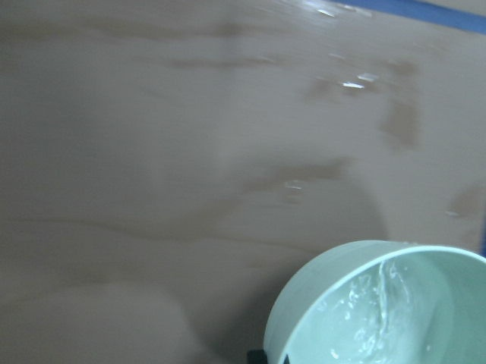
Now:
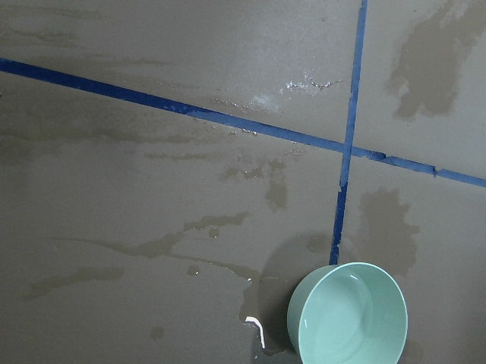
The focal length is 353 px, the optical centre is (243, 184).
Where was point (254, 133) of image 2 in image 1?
[366, 11]
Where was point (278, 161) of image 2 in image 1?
[405, 62]
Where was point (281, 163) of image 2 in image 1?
[410, 66]
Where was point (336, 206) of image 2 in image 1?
out of view
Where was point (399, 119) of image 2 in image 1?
out of view
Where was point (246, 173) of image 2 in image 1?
[347, 87]
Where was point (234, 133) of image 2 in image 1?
[327, 11]
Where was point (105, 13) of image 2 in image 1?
out of view
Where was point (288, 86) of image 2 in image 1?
out of view
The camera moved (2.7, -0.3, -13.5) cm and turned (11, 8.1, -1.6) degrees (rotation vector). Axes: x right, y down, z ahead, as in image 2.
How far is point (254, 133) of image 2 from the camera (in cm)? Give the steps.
Same point in image 1: (366, 11)
Lens distortion: small
Without the rotation = (366, 11) rotated by (-11, -8.1, 1.6) degrees = (309, 96)
Parallax in x = 309 - 254 = 55 px
Pixels from centre = 309 - 243 = 66 px
Depth = (focal length * move right - pixels from centre * move ahead) / parallax = (353 * 2.7 - 66 * (-13.5)) / 55 = (953.1 - (-891)) / 55 = 1844.1 / 55 = 33.5 cm
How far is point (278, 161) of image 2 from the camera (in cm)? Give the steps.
Same point in image 1: (405, 62)
Lens distortion: small
Without the rotation = (405, 62) rotated by (-11, -8.1, 1.6) degrees = (344, 142)
Parallax in x = 344 - 278 = 66 px
Pixels from centre = 344 - 243 = 101 px
Depth = (focal length * move right - pixels from centre * move ahead) / parallax = (353 * 2.7 - 101 * (-13.5)) / 66 = (953.1 - (-1363.5)) / 66 = 2316.6 / 66 = 35.1 cm
